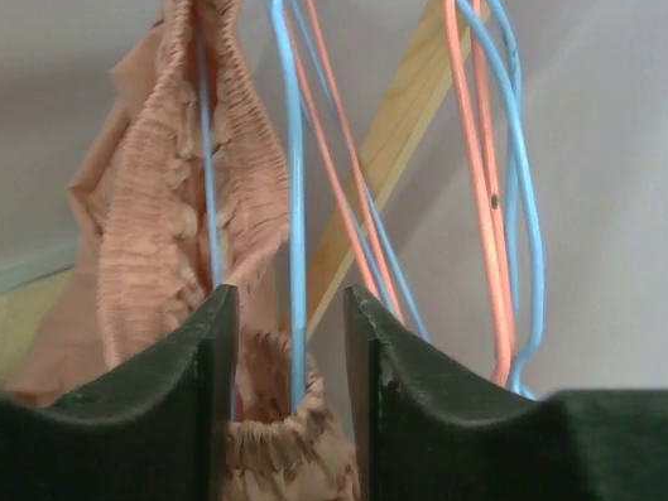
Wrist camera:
What's the distance to the spot at (277, 215) from the camera position? Answer: Somewhere near 19.3cm.
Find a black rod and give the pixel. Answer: I can't see the black rod here.
